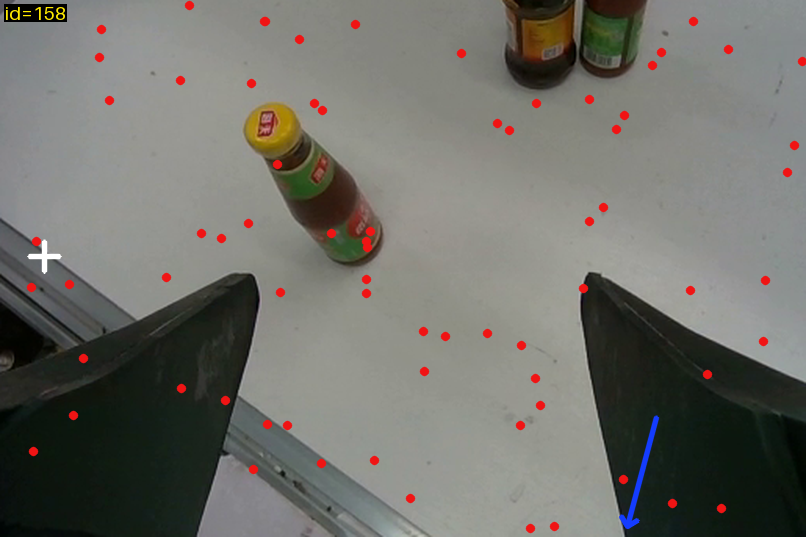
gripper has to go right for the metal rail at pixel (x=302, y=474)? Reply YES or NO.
NO
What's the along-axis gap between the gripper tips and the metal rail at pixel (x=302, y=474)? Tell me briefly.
6.0 cm along the approach axis.
